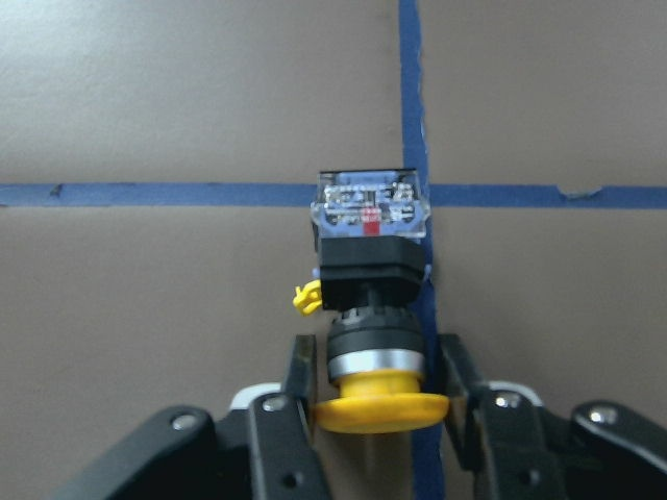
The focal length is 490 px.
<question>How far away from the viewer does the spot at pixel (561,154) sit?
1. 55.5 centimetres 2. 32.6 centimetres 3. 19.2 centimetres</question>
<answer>3. 19.2 centimetres</answer>
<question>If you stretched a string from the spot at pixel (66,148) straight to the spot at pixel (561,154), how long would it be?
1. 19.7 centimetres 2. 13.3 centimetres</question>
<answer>1. 19.7 centimetres</answer>
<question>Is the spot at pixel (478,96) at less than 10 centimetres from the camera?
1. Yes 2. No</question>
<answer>2. No</answer>
